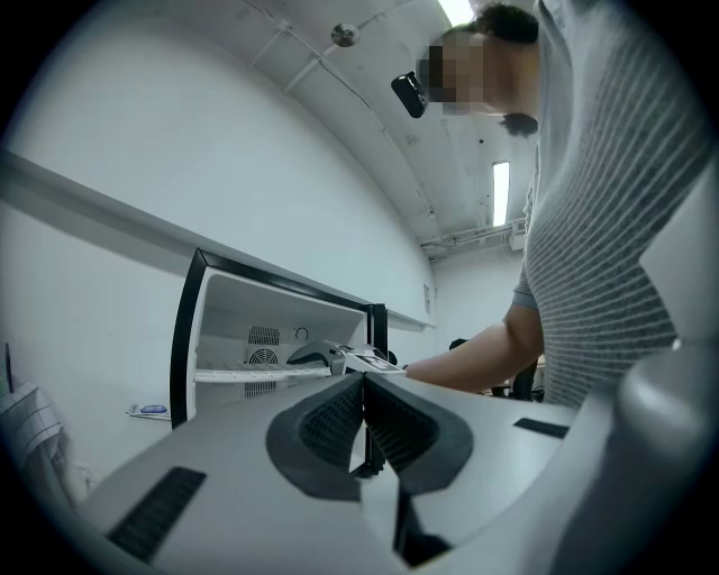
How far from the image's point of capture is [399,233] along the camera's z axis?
2.55 metres

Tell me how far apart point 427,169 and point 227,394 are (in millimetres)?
2910

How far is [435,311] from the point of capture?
11.963 ft

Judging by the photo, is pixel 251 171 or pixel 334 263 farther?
pixel 334 263

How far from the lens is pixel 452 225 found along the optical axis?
302.0 centimetres

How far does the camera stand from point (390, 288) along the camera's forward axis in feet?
6.45

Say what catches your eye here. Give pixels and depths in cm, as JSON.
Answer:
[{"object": "shelf", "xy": [242, 376], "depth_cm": 25.3}]

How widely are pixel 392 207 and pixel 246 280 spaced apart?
2705mm

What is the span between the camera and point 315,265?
1096 millimetres

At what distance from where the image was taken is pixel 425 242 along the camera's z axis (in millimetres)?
3370

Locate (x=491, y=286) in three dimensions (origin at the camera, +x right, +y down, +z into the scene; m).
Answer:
(2.816, 0.037, 3.083)

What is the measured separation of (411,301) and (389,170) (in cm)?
189.1

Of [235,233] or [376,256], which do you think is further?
[376,256]

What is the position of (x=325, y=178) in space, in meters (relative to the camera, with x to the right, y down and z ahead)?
(-0.298, -0.932, 1.309)

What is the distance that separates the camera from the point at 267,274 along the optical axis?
264 mm

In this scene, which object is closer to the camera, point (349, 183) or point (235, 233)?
point (235, 233)

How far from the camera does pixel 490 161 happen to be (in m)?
1.73

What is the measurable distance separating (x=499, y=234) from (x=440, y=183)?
1.76 metres
